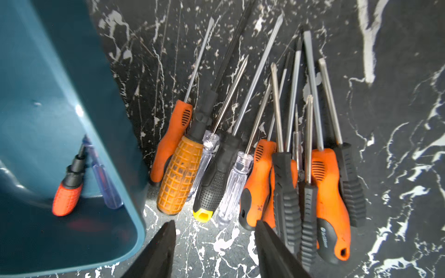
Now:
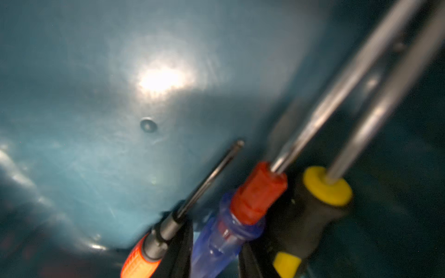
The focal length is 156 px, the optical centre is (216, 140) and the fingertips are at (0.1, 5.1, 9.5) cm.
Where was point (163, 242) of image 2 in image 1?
[75, 174]
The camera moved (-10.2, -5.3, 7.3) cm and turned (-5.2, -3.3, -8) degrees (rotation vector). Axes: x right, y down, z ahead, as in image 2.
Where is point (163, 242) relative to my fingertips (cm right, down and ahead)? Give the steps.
In image 1: (75, 174)
Lens distortion: small
Without the rotation = (75, 174) rotated by (5.2, 3.3, 8) degrees = (90, 140)
Disparity in y = 140 - 242 = -102 px
Pixels from centre = 140 - 140 = 0 px
Depth = (focal length * move down - pixels from centre * move ahead) / disparity = (156 * (-5.3) - 0 * 7.3) / (-102) = (-826.8 - 0) / (-102) = -826.8 / (-102) = 8.1 cm
Right of the camera ~ -2.8 cm
Down from the camera ~ 4.9 cm
From the fingertips = (right, down, depth) - fingertips = (-2.8, 4.9, 8.1) - (0.1, 5.1, 9.5) = (-2.9, -0.2, -1.4) cm
Would the fingertips close on that exact spot? maybe
